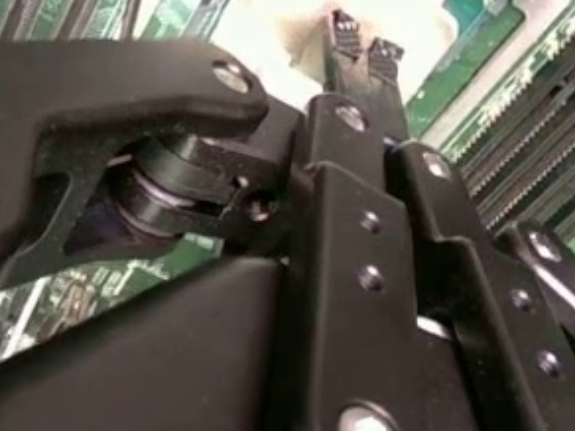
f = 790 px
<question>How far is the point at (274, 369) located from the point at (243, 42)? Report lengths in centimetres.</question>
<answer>9.8</answer>
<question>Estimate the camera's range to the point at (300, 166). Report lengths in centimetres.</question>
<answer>11.6</answer>
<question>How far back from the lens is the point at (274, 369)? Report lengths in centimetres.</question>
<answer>7.8</answer>
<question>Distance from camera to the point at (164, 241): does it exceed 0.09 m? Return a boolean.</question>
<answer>true</answer>
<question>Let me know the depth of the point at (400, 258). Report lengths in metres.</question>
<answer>0.098</answer>
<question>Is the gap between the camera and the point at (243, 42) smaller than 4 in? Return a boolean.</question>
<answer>false</answer>
